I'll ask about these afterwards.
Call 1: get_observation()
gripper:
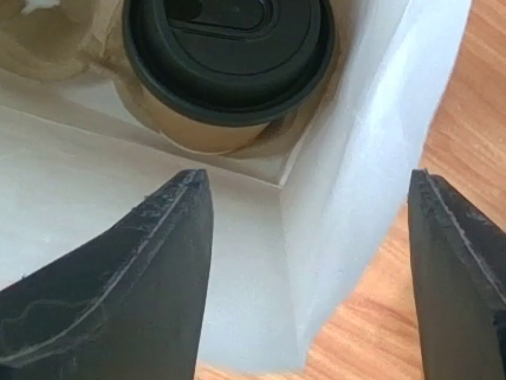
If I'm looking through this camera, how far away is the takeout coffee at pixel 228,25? 30.3 centimeters
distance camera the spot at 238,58 29.9 centimeters
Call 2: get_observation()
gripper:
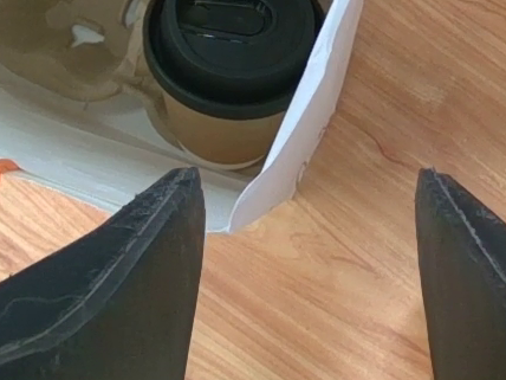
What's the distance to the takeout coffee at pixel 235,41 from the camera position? 34.6 centimeters
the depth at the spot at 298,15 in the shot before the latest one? 30.7 centimeters
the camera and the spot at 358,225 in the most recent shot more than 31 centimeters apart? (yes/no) yes
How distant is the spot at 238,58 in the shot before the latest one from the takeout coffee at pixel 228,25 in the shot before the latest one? 1.5 centimeters
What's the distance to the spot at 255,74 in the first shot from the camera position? 30.0 centimeters
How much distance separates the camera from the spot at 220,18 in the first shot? 30.3 centimeters
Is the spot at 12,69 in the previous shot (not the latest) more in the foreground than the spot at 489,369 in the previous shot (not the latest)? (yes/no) no
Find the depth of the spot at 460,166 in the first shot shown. 43.5 centimeters
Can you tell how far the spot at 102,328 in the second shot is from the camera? 8.5 centimeters
